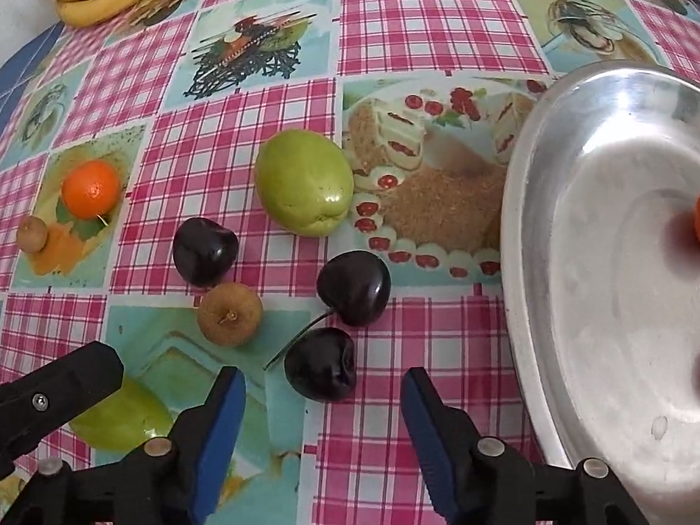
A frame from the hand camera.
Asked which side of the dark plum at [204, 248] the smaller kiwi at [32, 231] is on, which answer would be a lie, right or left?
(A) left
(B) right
B
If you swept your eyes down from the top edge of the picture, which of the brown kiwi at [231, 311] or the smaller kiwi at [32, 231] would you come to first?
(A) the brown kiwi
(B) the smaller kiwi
B
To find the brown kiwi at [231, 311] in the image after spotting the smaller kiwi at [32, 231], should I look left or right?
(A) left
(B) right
B
